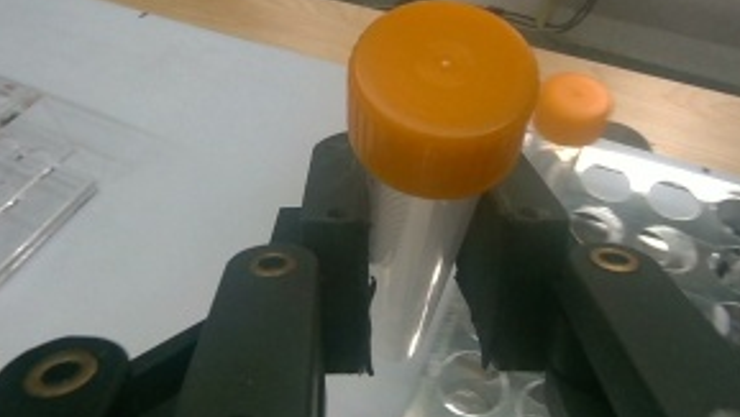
[request] camera to the spot at pixel (536, 198) longer than camera to the spot at pixel (280, 141)?
(1) No
(2) Yes
[reply] 1
[request] How far back from the lens is the spot at pixel (42, 244)?
(1) 77mm
(2) 289mm
(3) 40mm
(4) 149mm
[reply] 2
[request] How far is the spot at pixel (29, 21) from where the picture was taken?
(1) 853mm
(2) 420mm
(3) 207mm
(4) 102mm
[reply] 2
